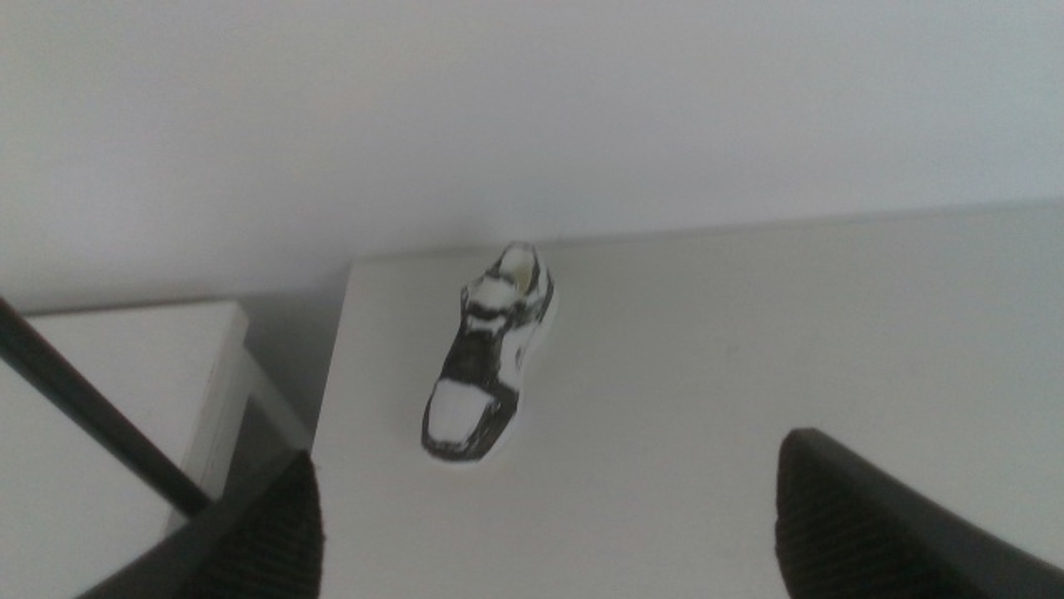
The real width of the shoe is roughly 4.8 cm.
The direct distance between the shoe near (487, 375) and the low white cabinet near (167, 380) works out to 27.4 cm.
